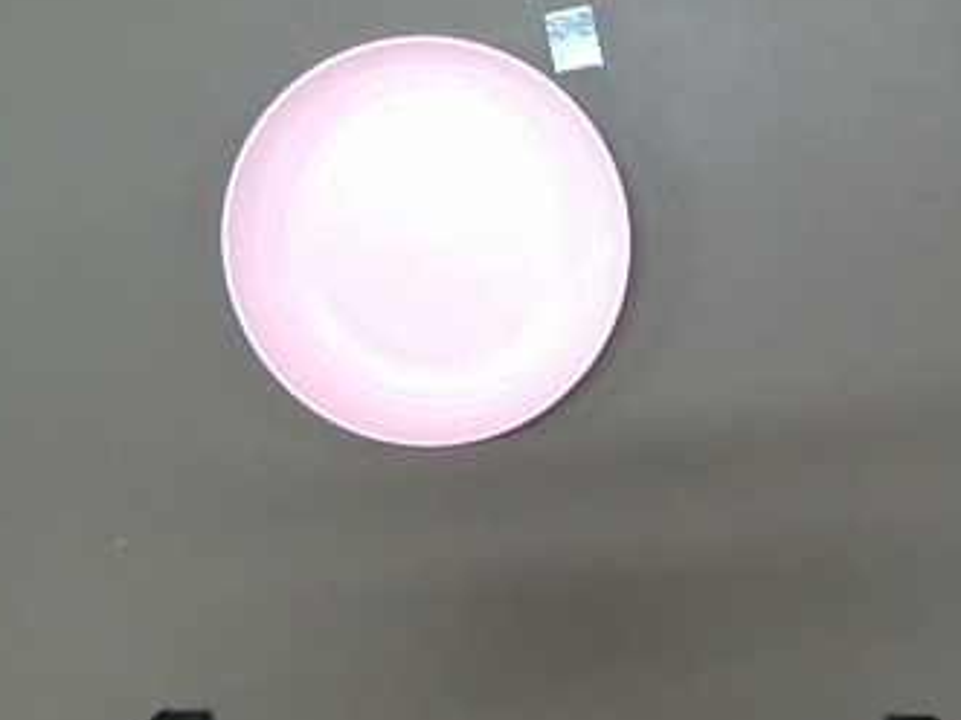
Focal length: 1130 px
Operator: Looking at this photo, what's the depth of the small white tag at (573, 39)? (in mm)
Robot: 557 mm from the camera.
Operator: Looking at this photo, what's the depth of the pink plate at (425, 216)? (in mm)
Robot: 559 mm from the camera.
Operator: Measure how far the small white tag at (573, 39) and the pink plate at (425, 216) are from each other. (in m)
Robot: They're about 0.114 m apart.
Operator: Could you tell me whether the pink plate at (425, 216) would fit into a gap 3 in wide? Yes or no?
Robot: No
